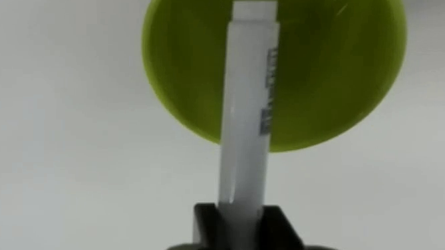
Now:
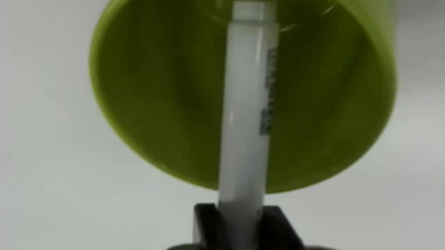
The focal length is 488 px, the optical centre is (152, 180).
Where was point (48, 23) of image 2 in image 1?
[73, 26]
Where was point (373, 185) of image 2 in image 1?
[368, 176]
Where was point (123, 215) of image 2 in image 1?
[129, 217]
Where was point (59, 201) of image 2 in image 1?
[67, 205]
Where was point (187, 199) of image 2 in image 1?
[194, 197]
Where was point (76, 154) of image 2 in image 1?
[88, 155]
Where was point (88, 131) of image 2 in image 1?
[102, 132]
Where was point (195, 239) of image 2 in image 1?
on the gripper
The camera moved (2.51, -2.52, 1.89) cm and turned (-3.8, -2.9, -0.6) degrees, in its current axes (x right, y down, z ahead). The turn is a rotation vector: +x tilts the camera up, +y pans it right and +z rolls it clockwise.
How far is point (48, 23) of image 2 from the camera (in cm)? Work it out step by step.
Match in image 1: (73, 26)
Lens distortion: small
Corrected for the turn = (73, 26) rotated by (3.8, 2.9, 0.6) degrees = (98, -10)
Shift in x = 98 − 48 = 50 px
Pixels from centre = 98 − 152 = -54 px
Depth = (focal length × move right − pixels from centre × move ahead) / shift = (488 × 2.51 − (-54) × 1.89) / 50 = (1224.88 − (-102.06)) / 50 = 1326.94 / 50 = 26.5 cm
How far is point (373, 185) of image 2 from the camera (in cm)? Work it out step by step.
Match in image 1: (368, 176)
Lens distortion: small
Corrected for the turn = (368, 176) rotated by (3.8, 2.9, 0.6) degrees = (399, 146)
Shift in y = 146 − 185 = -39 px
Pixels from centre = 146 − 180 = -34 px
Depth = (focal length × move down − pixels from centre × move ahead) / shift = (488 × (-2.52) − (-34) × 1.89) / (-39) = (-1229.76 − (-64.26)) / (-39) = -1165.5 / (-39) = 29.9 cm
